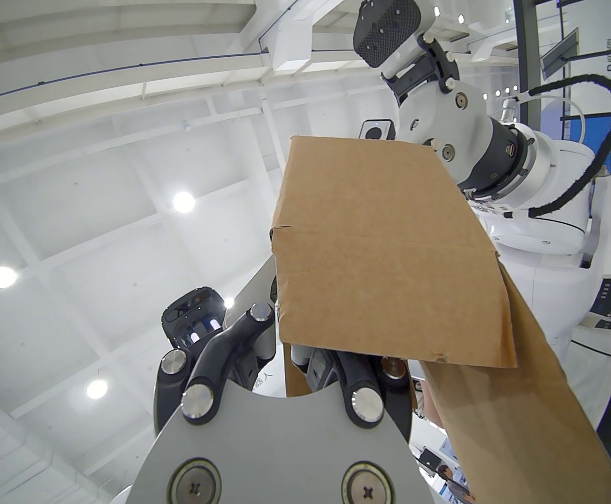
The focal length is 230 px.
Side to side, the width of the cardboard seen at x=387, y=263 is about 2.8 in.
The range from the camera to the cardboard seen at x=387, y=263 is 2.8 in.
